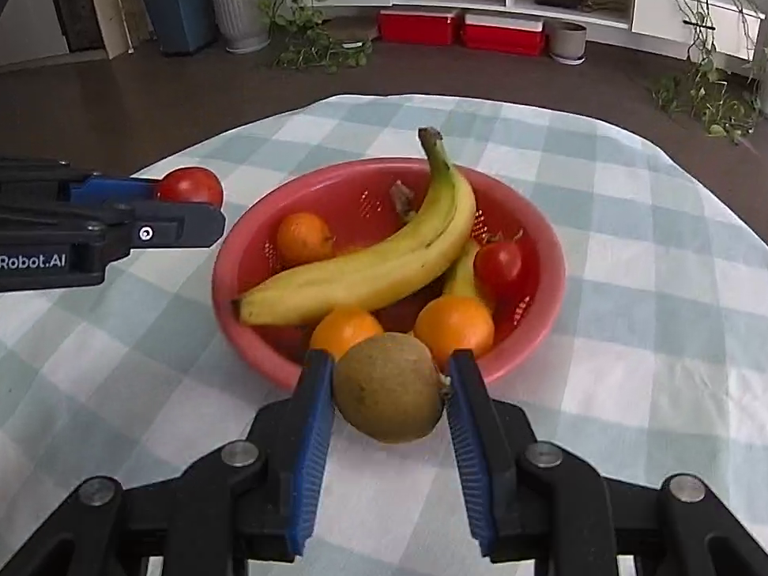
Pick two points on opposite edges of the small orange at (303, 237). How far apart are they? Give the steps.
Physical size ≈ 3.4 cm
Edge pixels: (277, 243), (330, 232)
Size in pixels = √((330 - 277)² + (243 - 232)²) = 54 px
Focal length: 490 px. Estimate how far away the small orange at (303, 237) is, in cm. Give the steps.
Depth = focal length · physical size / size in pixels = 490 · 3.4 / 54 = 30.9 cm
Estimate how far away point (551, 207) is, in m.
0.38
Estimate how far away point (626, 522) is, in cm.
6.2
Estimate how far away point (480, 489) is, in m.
0.07
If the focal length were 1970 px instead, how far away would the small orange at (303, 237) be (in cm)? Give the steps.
Depth = focal length · physical size / size in pixels = 1970 · 3.4 / 54 = 124.0 cm
